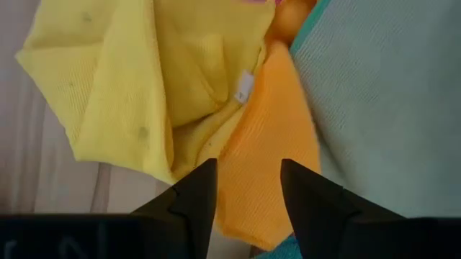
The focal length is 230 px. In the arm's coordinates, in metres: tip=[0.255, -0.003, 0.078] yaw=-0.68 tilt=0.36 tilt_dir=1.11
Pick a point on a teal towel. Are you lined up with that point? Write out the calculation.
Teal towel: pixel (377, 47)
Going straight down, the gripper lands at: (253, 163)
Error right in the image ≈ 0.077 m
Error up in the image ≈ 0.071 m
Image right, in the arm's axes = (cos(yaw), sin(yaw)) = (cos(-0.68), sin(-0.68)) = (0.778, -0.629)
Image up, in the arm's axes = (-sin(yaw), cos(yaw)) = (0.629, 0.778)
Move = error right * image right + error up * image up = 0.077 * (0.778, -0.629) + 0.071 * (0.629, 0.778) = (0.105, 0.007) m
Target = tip + move = (0.255, -0.003) + (0.105, 0.007) = (0.360, 0.004) m
Length of the move = sqrt(0.105^2 + 0.007^2) = 0.105 m
Lined up (within 0.02 m)? 0.105 >= 0.02, so no
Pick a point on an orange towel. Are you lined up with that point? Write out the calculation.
Orange towel: pixel (272, 136)
Going straight down, the gripper lands at: (253, 163)
Error right in the image ≈ 0.012 m
Error up in the image ≈ 0.016 m
Image right, in the arm's axes = (cos(yaw), sin(yaw)) = (cos(-0.68), sin(-0.68)) = (0.778, -0.629)
Image up, in the arm's axes = (-sin(yaw), cos(yaw)) = (0.629, 0.778)
Move = error right * image right + error up * image up = 0.012 * (0.778, -0.629) + 0.016 * (0.629, 0.778) = (0.019, 0.005) m
Target = tip + move = (0.255, -0.003) + (0.019, 0.005) = (0.274, 0.002) m
Length of the move = sqrt(0.019^2 + 0.005^2) = 0.01965 m
Lined up (within 0.02 m)? 0.01965 < 0.02, so yes
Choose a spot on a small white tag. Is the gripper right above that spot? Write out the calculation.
Small white tag: pixel (247, 79)
Going straight down, the gripper lands at: (253, 163)
Error right in the image ≈ -0.004 m
Error up in the image ≈ 0.056 m
Image right, in the arm's axes = (cos(yaw), sin(yaw)) = (cos(-0.68), sin(-0.68)) = (0.778, -0.629)
Image up, in the arm's axes = (-sin(yaw), cos(yaw)) = (0.629, 0.778)
Move = error right * image right + error up * image up = -0.004 * (0.778, -0.629) + 0.056 * (0.629, 0.778) = (0.032, 0.046) m
Target = tip + move = (0.255, -0.003) + (0.032, 0.046) = (0.287, 0.043) m
Length of the move = sqrt(0.032^2 + 0.046^2) = 0.056 m
Lined up (within 0.02 m)? 0.056 >= 0.02, so no
